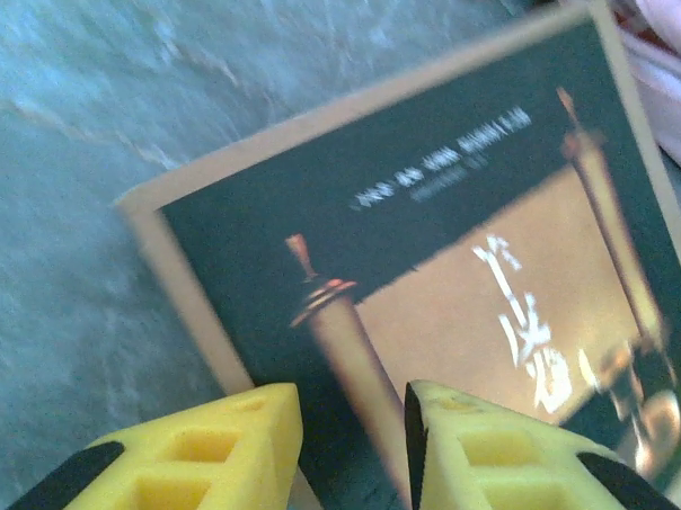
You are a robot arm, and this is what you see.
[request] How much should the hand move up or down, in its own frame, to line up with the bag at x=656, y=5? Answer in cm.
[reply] 7.9 up
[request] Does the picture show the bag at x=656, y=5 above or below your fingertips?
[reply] above
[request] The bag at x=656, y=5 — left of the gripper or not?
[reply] no
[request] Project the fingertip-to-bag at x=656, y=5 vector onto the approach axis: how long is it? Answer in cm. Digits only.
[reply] 8.1
